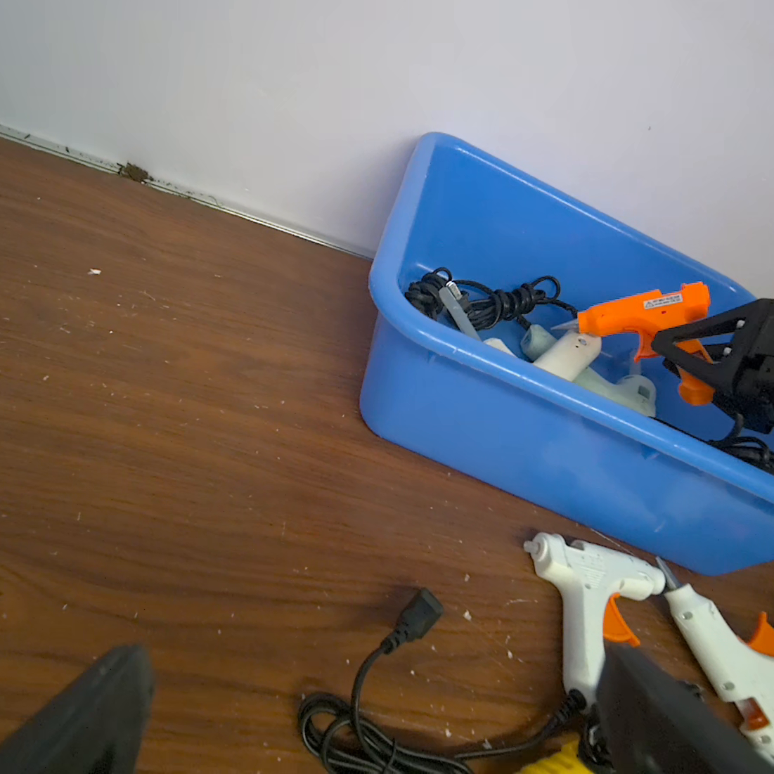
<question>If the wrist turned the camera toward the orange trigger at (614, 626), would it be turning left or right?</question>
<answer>right</answer>
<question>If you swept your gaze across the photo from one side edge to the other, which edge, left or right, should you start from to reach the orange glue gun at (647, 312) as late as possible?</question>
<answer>left</answer>
